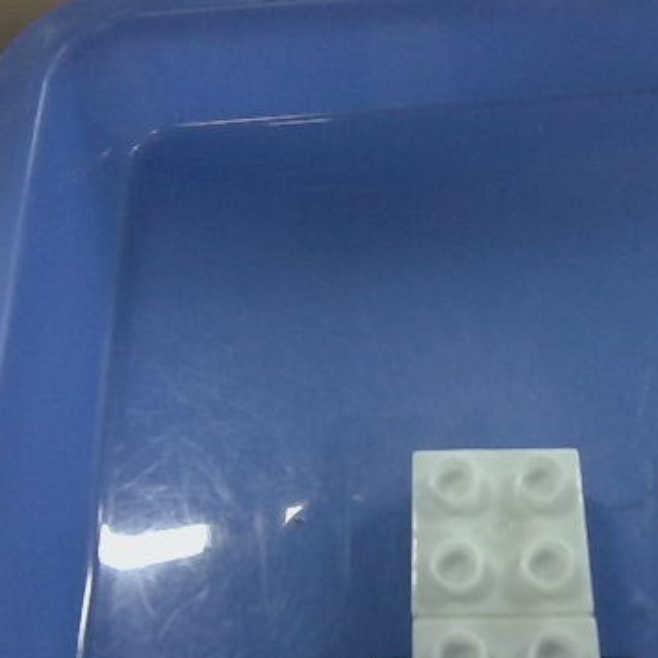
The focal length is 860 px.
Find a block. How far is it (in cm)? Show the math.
Position in the image: (501, 547)
Edge pixels: (411, 534), (585, 531)
Size in pixels = √((585 - 411)² + (534 - 531)²) = 174 px
Actual size ≈ 3.2 cm
Distance from the camera = focal length · actual size / size in pixels = 860 · 3.2 / 174 = 15.8 cm
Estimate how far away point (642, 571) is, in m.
0.174
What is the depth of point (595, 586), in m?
0.172
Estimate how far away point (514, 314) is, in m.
0.206
